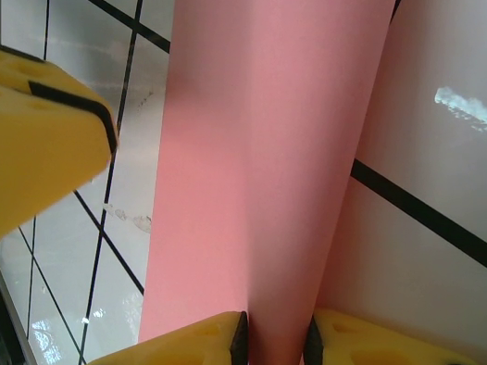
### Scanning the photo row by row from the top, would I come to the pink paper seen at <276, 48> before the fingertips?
Yes

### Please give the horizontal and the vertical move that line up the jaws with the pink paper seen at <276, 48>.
Left: 0.1 centimetres and up: 6.5 centimetres

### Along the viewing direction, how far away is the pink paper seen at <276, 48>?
Approximately 8.0 centimetres

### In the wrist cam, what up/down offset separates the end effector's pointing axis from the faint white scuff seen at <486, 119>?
Up: 5.5 centimetres

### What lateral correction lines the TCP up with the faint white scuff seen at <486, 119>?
Right: 3.6 centimetres

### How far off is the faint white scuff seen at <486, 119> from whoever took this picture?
Approximately 6.4 centimetres

